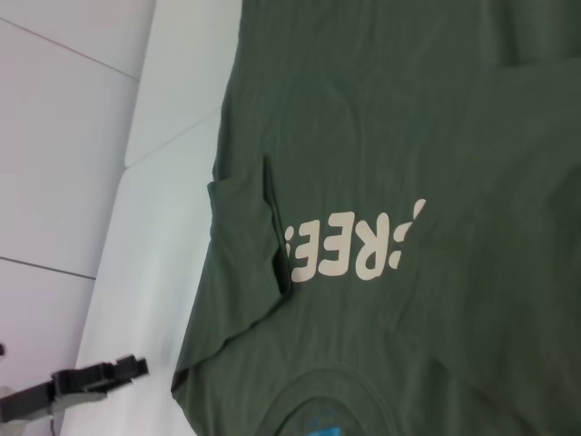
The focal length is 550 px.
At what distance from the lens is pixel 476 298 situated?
32.8cm

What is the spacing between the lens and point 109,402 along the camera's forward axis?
29.82 inches

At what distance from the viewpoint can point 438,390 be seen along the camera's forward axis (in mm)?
336

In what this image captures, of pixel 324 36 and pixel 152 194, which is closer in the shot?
pixel 324 36

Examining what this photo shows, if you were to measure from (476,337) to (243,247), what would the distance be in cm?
29.3

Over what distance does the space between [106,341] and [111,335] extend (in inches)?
0.62

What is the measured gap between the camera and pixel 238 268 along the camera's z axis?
0.56 meters

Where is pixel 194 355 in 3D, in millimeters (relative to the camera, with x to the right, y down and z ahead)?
(-106, 142, 578)

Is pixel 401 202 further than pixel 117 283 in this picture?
No

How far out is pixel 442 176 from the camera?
1.235 feet

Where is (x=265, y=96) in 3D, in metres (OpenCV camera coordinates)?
(-0.035, -0.140, 0.623)

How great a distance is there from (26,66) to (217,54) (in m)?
0.40

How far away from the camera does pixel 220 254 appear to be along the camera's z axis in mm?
591

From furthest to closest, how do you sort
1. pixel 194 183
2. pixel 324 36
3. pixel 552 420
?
1. pixel 194 183
2. pixel 324 36
3. pixel 552 420

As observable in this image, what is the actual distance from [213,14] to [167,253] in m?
0.37

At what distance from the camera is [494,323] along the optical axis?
314 millimetres

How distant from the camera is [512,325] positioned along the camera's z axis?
30.5 centimetres

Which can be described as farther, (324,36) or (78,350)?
(78,350)

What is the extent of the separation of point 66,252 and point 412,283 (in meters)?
0.76

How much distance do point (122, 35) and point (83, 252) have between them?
42.7cm

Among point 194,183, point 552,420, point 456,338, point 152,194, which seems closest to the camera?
point 552,420

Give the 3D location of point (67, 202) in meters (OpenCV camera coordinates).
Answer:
(-0.402, -0.032, 0.976)

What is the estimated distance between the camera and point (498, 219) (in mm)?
327
